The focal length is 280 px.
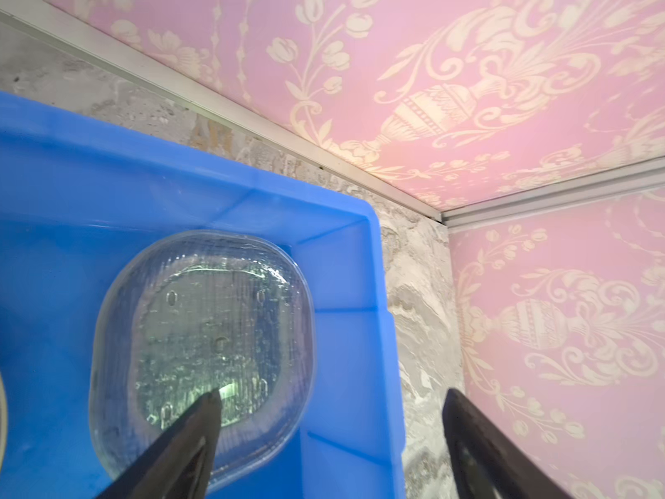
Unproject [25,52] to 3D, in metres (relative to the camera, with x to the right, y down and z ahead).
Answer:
(-0.179, -0.108, 0.161)

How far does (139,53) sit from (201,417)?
25.9cm

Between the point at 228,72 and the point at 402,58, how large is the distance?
0.490 feet

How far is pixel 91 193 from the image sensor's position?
0.131 meters

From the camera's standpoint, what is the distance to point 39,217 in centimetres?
14.7

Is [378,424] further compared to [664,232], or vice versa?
[664,232]

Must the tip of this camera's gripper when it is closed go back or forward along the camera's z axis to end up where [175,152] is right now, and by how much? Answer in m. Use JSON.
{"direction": "forward", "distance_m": 0.023}

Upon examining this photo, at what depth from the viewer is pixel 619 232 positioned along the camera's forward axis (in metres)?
0.432

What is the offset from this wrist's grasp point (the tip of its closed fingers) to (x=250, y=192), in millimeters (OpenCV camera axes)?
(-42, -78, 54)

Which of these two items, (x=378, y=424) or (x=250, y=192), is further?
(x=378, y=424)

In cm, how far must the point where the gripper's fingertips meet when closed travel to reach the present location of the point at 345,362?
13.1

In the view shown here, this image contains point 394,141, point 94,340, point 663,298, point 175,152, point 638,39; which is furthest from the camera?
point 663,298

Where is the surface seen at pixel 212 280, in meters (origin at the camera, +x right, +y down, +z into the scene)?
(-0.083, 0.020, 0.194)

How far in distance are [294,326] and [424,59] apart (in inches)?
9.25

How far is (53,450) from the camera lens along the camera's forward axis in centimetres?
14.2

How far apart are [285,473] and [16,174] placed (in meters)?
0.243

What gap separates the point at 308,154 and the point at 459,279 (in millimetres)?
430

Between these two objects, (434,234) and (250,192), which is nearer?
(250,192)

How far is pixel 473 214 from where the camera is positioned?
0.564 m

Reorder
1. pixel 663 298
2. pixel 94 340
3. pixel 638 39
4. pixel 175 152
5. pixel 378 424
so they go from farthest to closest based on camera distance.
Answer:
pixel 663 298 > pixel 638 39 > pixel 378 424 > pixel 94 340 > pixel 175 152

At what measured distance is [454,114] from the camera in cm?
30.0

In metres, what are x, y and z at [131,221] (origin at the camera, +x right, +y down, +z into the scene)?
(-0.120, -0.016, 0.166)

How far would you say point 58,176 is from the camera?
0.374ft

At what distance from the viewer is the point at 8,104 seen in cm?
8.6

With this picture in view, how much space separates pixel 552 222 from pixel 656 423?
293 mm

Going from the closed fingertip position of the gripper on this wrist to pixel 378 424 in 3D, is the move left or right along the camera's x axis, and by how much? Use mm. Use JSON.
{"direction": "right", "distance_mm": 33}

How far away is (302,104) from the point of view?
0.281 m
